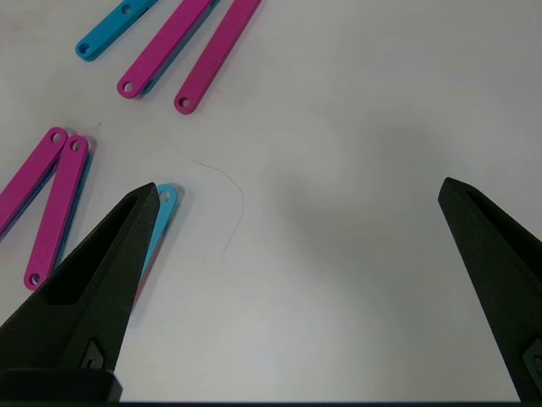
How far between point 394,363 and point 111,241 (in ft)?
0.749

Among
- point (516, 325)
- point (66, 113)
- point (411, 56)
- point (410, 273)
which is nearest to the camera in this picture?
point (516, 325)

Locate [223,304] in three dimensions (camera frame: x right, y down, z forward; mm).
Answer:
(-36, 76, 277)

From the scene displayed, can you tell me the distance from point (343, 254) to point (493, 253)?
0.596ft

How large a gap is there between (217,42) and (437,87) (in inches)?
7.07

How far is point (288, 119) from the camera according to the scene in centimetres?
29.5

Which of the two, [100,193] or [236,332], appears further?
[100,193]

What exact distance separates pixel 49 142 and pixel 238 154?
158 millimetres

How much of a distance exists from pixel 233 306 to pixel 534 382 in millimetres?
218

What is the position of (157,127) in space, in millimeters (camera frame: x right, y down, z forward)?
(-95, -63, 307)

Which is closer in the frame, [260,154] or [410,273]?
[410,273]

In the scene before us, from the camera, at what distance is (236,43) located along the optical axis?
1.021 feet

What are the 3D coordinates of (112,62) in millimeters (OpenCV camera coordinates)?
(-139, -124, 323)

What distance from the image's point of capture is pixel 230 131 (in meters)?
0.299

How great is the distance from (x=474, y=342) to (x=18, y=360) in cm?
27.2

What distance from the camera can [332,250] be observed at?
0.274 meters

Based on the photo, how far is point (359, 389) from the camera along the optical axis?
25.5cm

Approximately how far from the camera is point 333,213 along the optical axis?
0.915 feet

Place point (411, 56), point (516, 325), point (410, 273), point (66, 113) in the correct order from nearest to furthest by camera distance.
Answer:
point (516, 325)
point (410, 273)
point (411, 56)
point (66, 113)

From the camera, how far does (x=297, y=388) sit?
0.260 meters

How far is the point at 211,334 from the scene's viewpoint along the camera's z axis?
27.4 cm

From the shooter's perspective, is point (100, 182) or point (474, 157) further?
point (100, 182)

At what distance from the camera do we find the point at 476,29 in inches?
11.33
